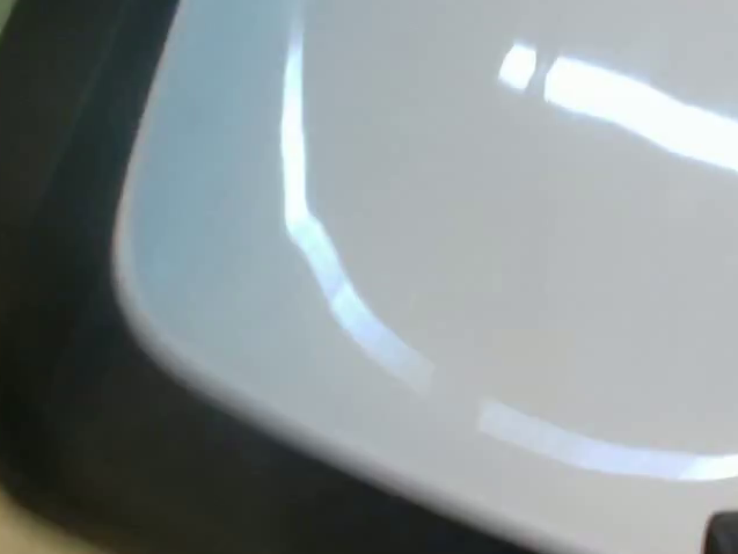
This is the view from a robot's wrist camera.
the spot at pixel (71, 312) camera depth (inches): 11
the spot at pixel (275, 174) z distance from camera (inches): 10
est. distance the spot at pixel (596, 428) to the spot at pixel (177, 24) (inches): 6
